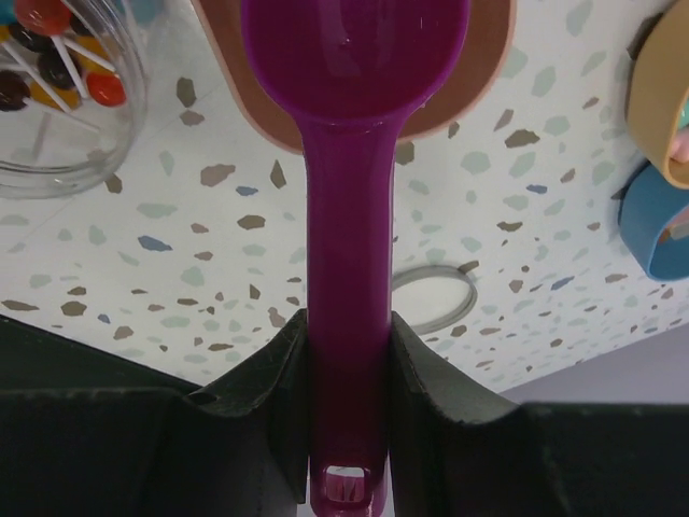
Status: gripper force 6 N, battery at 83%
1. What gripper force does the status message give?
6 N
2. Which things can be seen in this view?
A purple scoop, a pinkish container, a glass jar of lollipops, a grey loop, a tan container and a blue container on a speckled surface.
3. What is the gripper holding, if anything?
A purple scoop
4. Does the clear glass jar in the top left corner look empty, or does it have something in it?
It has something in it
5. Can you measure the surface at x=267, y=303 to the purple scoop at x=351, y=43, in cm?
25.4
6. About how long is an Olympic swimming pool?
An Olympic swimming pool is 50 metres long.
